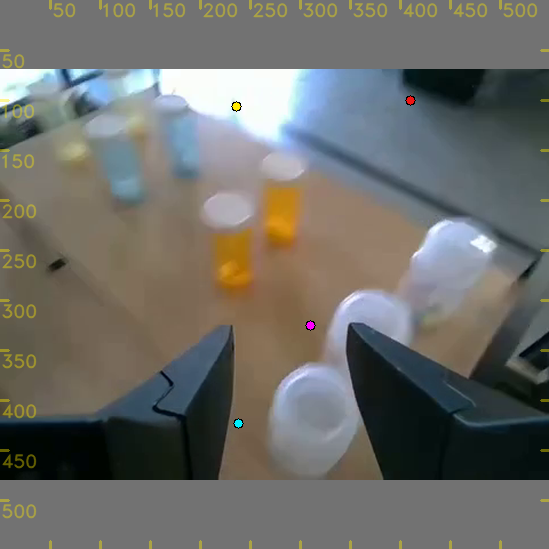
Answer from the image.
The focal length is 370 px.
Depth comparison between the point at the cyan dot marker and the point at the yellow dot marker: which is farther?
point at the yellow dot marker

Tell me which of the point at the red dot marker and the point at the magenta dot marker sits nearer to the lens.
point at the magenta dot marker

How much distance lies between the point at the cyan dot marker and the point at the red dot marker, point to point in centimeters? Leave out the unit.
264.9

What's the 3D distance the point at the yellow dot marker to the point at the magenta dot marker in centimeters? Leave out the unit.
234.9

